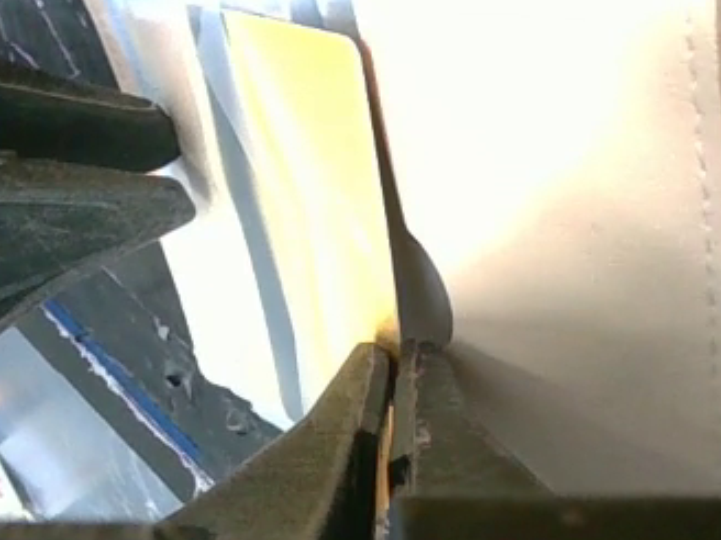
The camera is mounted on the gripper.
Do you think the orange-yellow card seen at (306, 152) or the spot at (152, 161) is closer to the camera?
the orange-yellow card seen at (306, 152)
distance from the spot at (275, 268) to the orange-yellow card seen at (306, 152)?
1.3 inches
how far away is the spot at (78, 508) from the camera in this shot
24.8 inches
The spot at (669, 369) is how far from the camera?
4.3 inches
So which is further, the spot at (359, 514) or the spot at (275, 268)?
the spot at (275, 268)
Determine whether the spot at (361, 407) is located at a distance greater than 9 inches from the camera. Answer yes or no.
no
